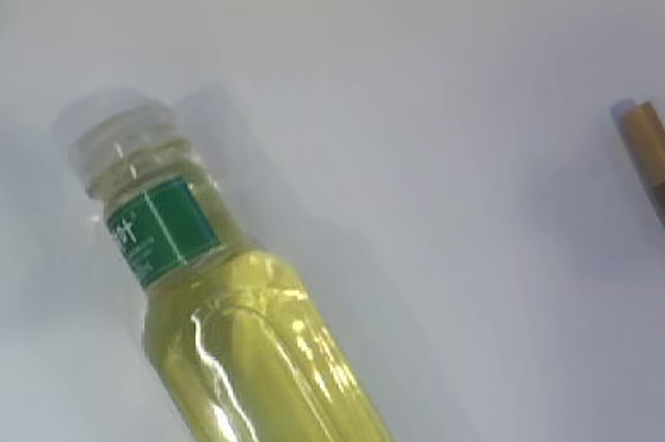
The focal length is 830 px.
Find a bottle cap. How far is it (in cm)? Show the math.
Position in the image: (109, 124)
Edges: (68, 153), (159, 100)
Apparent size = sqrt((159 - 68)^2 + (153 - 100)^2) = 105 px
Actual size: about 4.1 cm
Depth = focal length * actual size / apparent size = 830 * 4.1 / 105 = 32.4 cm
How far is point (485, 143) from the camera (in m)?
0.34
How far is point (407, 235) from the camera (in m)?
0.34
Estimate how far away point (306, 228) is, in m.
0.34
